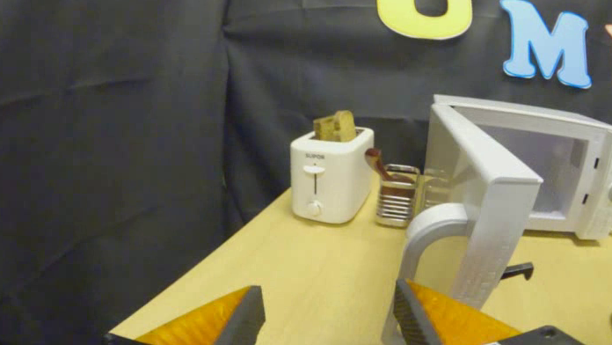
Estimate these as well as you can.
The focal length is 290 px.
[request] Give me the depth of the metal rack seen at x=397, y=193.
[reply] 52.7 centimetres
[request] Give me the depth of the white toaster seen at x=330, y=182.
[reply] 51.4 centimetres
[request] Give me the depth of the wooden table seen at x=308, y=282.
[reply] 38.0 centimetres
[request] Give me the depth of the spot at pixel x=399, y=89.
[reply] 78.3 centimetres
